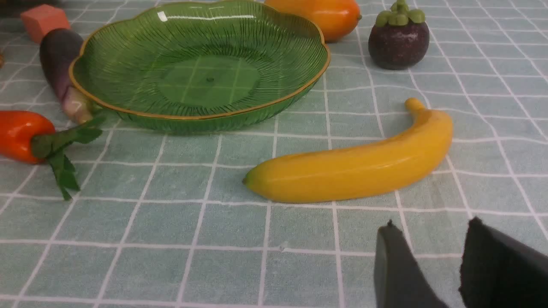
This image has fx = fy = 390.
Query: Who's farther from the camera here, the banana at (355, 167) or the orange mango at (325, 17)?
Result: The orange mango
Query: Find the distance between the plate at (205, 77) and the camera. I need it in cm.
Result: About 41.7 centimetres
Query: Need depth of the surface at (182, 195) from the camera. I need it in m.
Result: About 0.293 metres
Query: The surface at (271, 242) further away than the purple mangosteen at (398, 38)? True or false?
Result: False
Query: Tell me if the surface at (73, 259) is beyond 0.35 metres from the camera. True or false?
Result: False
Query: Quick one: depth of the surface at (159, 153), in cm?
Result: About 32.9 centimetres
